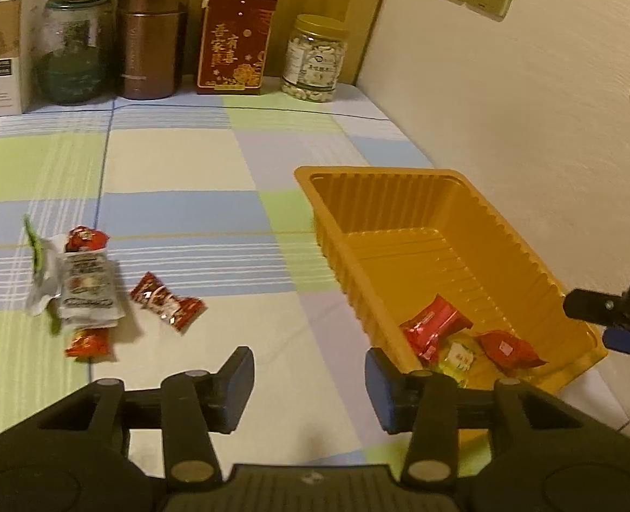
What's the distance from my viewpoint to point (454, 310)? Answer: 12.6 in
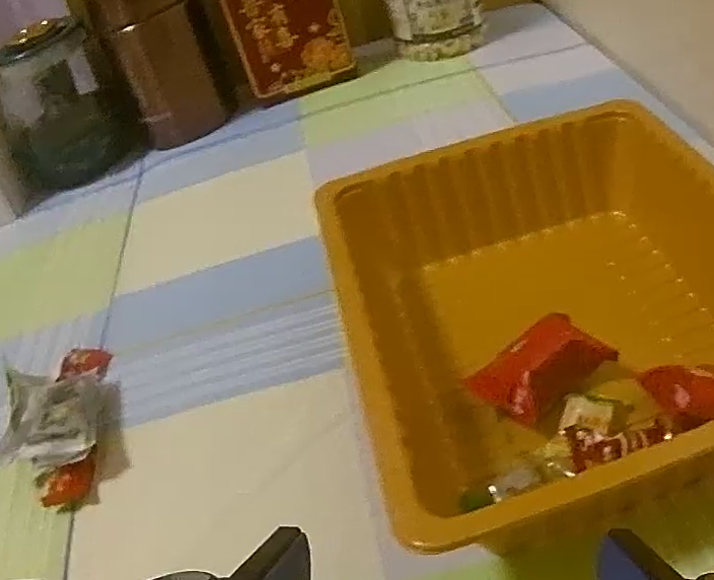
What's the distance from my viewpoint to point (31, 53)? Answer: 26.8 in
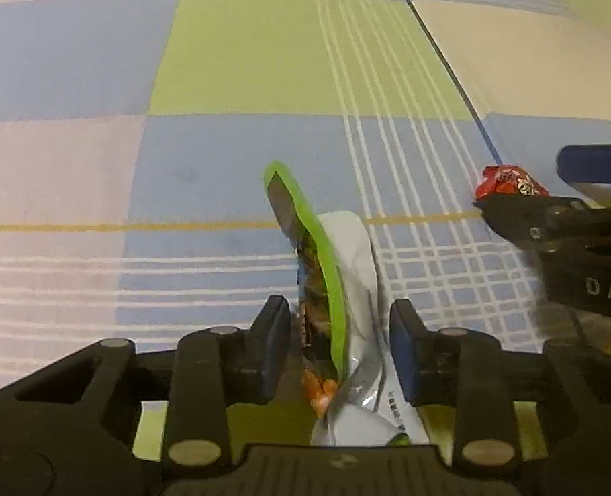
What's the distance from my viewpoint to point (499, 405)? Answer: 2.9 in
